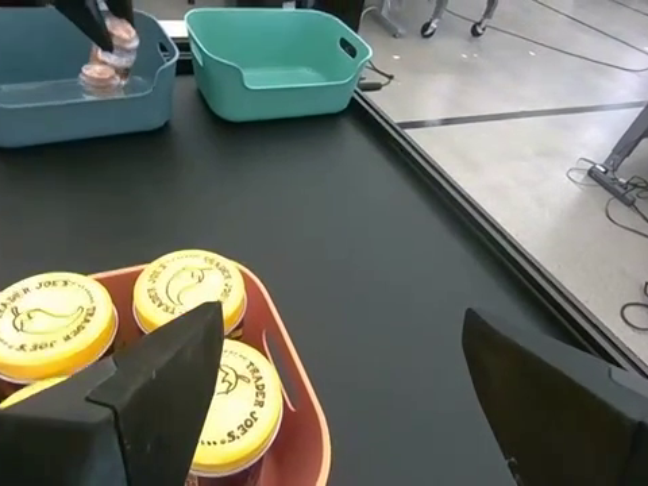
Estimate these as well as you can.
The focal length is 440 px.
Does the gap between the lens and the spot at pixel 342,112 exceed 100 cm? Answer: no
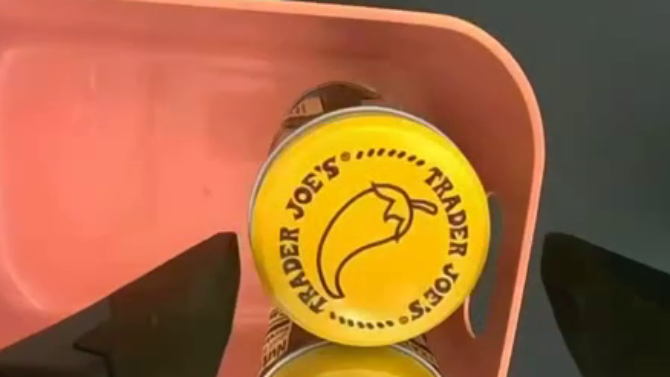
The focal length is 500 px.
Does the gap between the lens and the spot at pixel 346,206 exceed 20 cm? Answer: no
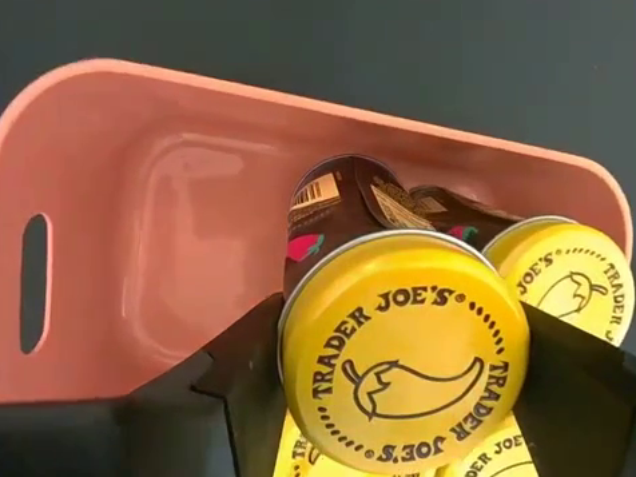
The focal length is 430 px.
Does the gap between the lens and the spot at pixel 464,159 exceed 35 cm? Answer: no
